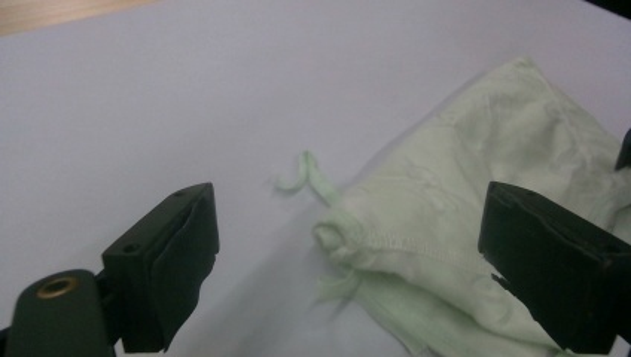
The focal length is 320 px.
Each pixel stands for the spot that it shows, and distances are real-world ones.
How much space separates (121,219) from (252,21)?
0.18 metres

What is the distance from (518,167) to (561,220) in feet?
0.47

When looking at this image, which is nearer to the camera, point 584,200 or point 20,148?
point 20,148

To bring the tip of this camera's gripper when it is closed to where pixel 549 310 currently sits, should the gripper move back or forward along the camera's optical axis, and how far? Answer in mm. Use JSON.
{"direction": "back", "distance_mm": 45}

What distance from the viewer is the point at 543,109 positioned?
0.23m

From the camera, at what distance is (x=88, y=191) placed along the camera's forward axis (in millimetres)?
153

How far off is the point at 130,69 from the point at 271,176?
0.403ft

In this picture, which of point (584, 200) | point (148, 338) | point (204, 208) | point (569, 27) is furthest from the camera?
point (569, 27)

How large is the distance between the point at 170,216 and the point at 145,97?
14.8 cm

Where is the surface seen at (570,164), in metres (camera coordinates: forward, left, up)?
(0.203, -0.161, 0.009)

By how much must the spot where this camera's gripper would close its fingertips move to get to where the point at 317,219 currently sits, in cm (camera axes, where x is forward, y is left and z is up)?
(4.6, 0.9, -1.3)

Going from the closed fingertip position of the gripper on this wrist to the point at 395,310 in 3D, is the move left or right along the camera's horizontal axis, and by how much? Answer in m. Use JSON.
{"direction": "right", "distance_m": 0.025}

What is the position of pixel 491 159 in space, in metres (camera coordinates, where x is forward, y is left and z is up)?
(0.195, -0.106, 0.011)

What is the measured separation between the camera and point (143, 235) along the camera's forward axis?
0.07 metres

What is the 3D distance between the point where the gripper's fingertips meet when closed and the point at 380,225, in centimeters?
3.6

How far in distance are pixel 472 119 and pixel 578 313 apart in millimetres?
164

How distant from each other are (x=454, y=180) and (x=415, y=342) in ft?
0.27

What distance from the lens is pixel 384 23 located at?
0.28 metres

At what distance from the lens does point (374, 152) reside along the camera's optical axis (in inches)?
7.52

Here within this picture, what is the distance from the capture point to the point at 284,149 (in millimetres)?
183

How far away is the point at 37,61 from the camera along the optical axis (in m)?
0.20

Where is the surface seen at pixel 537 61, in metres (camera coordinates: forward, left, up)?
(0.279, -0.193, 0.102)

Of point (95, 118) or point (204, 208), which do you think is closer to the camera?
point (204, 208)

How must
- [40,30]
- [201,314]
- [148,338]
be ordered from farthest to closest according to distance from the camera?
[40,30]
[201,314]
[148,338]

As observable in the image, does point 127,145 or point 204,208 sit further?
point 127,145

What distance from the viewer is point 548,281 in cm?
6.9

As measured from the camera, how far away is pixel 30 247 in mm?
134
